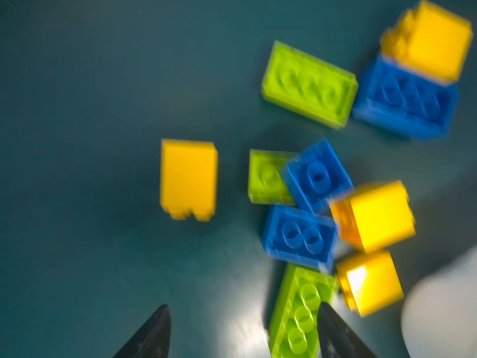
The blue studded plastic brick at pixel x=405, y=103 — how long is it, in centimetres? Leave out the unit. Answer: 6.8
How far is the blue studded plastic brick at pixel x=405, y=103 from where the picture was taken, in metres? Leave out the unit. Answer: 0.143
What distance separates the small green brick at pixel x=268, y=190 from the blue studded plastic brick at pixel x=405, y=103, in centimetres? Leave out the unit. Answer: 11.4
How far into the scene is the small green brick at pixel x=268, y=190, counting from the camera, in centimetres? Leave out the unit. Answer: 14.8
